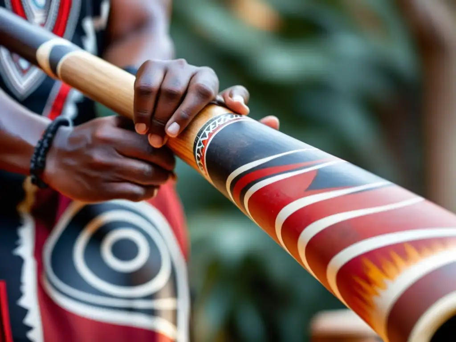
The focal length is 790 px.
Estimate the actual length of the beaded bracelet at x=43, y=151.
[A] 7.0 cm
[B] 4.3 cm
A

